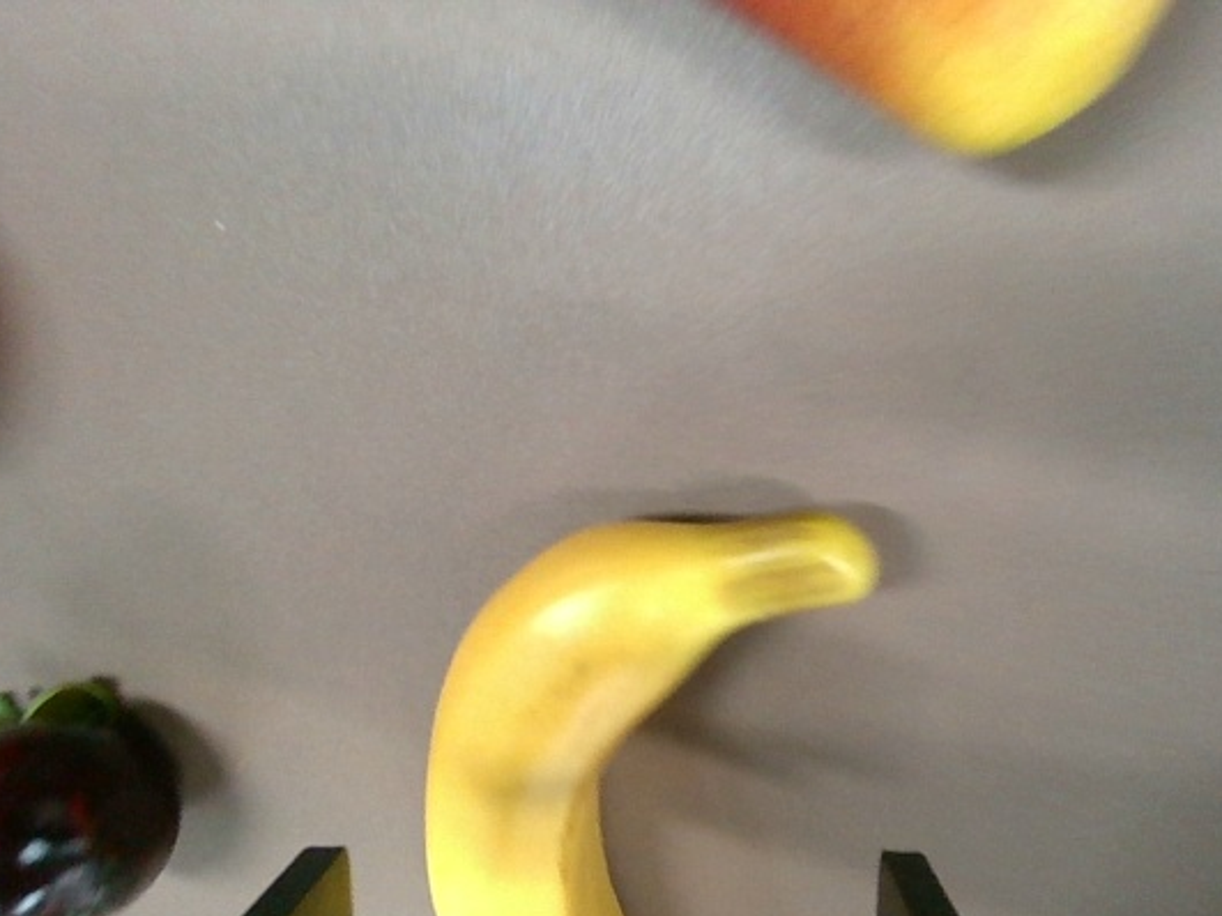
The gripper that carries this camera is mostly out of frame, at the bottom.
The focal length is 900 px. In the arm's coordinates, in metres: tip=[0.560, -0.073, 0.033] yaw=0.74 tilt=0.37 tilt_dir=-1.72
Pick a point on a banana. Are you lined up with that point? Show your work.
Banana: pixel (551, 762)
Going straight down, the gripper lands at: (680, 774)
Error right in the picture ≈ -0.014 m
Error up in the picture ≈ 0.021 m
Picture right, in the arm's axes = (cos(yaw), sin(yaw)) = (cos(0.74), sin(0.74)) = (0.738, 0.674)
Picture up, in the arm's axes = (-sin(yaw), cos(yaw)) = (-0.674, 0.738)
Move = error right × picture right + error up × picture up = -0.014 × (0.738, 0.674) + 0.021 × (-0.674, 0.738) = (-0.024, 0.006) m
New position = tip + move = (0.560, -0.073) + (-0.024, 0.006) = (0.536, -0.067) m
Distance to move = √((-0.024)² + 0.006²) = 0.025 m
Lined up (within 0.02 m)? 0.025 ≥ 0.02, so no
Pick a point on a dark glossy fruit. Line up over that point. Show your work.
Dark glossy fruit: pixel (42, 815)
Going straight down, the gripper lands at: (680, 774)
Error right in the picture ≈ -0.151 m
Error up in the picture ≈ -0.013 m
Picture right, in the arm's axes = (cos(yaw), sin(yaw)) = (cos(0.74), sin(0.74)) = (0.738, 0.674)
Picture up, in the arm's axes = (-sin(yaw), cos(yaw)) = (-0.674, 0.738)
Move = error right × picture right + error up × picture up = -0.151 × (0.738, 0.674) + (-0.013) × (-0.674, 0.738) = (-0.103, -0.111) m
New position = tip + move = (0.560, -0.073) + (-0.103, -0.111) = (0.457, -0.184) m
Distance to move = √((-0.103)² + (-0.111)²) = 0.151 m
Lined up already (within 0.02 m)? 0.151 ≥ 0.02, so no
